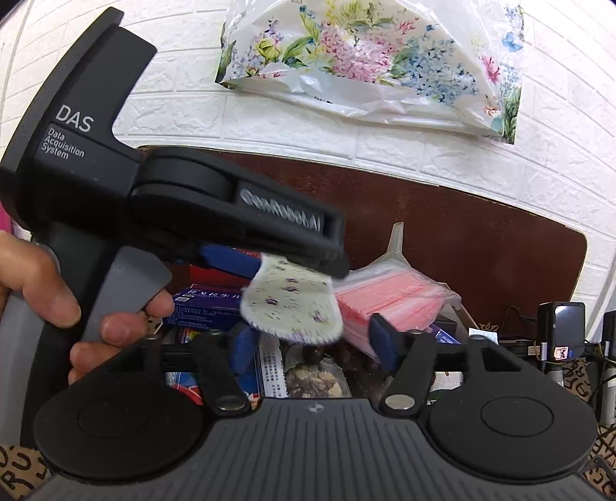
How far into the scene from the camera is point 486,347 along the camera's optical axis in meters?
0.077

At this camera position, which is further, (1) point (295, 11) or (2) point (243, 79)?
(2) point (243, 79)

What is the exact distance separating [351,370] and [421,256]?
0.908 ft

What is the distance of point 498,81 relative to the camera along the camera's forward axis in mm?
305

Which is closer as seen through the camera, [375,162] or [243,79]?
[243,79]

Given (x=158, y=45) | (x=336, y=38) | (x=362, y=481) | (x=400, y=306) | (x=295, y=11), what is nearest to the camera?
(x=362, y=481)

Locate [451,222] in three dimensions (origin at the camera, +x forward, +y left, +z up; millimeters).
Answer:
(392, -199, 40)

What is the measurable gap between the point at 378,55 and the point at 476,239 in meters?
0.303

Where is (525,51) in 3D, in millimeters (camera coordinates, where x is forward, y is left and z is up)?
(315, -374, 355)

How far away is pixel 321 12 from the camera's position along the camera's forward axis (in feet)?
0.913

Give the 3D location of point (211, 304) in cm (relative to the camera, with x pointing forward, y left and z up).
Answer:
(21.0, 8.1, -4.2)

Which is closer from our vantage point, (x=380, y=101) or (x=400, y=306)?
(x=400, y=306)

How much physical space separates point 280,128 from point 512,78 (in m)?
0.370

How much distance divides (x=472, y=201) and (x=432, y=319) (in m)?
0.264

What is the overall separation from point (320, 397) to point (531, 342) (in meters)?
0.322

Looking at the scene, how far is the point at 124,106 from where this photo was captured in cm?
38.4

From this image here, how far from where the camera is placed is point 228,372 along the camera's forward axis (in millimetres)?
71

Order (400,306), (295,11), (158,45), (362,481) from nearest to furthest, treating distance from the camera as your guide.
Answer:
(362,481) < (400,306) < (295,11) < (158,45)

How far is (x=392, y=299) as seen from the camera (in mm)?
207

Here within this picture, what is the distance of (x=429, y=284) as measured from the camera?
23.2 cm

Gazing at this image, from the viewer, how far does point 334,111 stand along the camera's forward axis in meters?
0.366

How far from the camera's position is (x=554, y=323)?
0.253m

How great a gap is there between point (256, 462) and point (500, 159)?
501 millimetres
